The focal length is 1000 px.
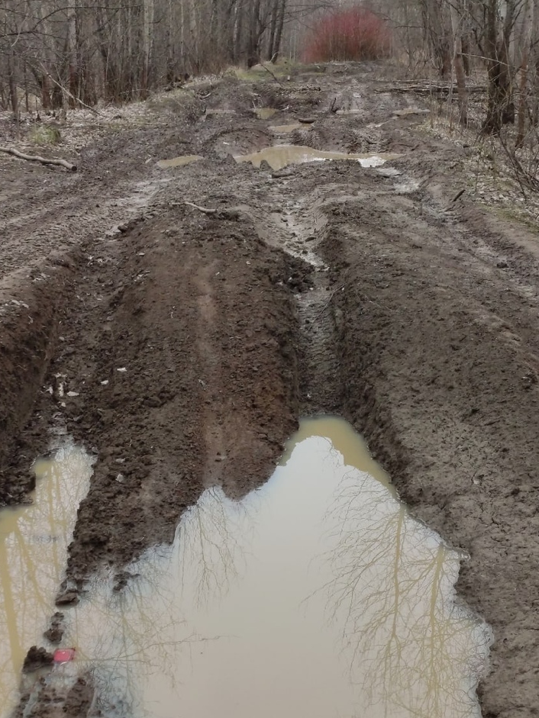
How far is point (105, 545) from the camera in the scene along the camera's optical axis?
20.7ft

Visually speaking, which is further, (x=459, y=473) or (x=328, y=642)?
(x=459, y=473)

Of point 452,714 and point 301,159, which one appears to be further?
point 301,159

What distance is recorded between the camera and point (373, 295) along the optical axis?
31.7 ft

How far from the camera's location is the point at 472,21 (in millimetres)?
18664

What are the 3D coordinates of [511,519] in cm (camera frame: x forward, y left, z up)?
(636, -157, -105)

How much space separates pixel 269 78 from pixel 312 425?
3300 centimetres

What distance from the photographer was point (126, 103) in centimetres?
2700

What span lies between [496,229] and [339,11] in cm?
4944

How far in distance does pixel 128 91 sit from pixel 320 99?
215 inches

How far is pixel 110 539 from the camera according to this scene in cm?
636

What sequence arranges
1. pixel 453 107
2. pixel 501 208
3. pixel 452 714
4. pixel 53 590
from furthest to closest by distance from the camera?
pixel 453 107 > pixel 501 208 > pixel 53 590 > pixel 452 714

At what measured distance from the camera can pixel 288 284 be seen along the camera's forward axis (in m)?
10.5

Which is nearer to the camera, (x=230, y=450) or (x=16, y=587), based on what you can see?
(x=16, y=587)

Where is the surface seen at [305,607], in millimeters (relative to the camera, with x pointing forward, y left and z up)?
(5898, -220, -1501)

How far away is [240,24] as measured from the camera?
45.7 m

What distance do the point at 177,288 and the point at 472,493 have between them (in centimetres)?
418

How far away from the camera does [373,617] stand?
18.8 feet

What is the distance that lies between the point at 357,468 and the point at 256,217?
18.4 ft

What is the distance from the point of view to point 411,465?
285 inches

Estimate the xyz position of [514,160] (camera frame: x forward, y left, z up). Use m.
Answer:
(13.66, -3.33, 2.67)

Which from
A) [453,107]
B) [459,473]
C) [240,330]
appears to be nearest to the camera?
[459,473]

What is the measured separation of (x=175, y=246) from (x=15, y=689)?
21.1ft
